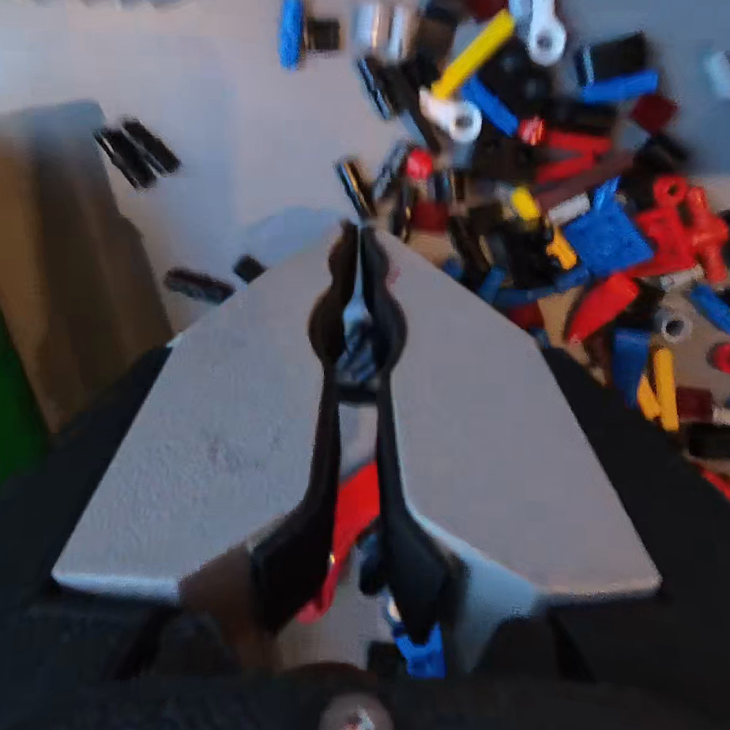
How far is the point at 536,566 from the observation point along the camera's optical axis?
0.069 metres

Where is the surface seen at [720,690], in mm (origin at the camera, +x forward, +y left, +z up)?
(60, -31, -28)

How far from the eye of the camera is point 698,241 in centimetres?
15.2

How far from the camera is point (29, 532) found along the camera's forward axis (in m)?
0.072

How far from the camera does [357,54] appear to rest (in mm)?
143

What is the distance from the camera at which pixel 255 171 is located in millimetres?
156

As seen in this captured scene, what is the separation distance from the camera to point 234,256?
16.6 centimetres

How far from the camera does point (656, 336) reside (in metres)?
0.169

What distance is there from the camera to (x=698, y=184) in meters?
0.150

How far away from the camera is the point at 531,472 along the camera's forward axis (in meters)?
0.078
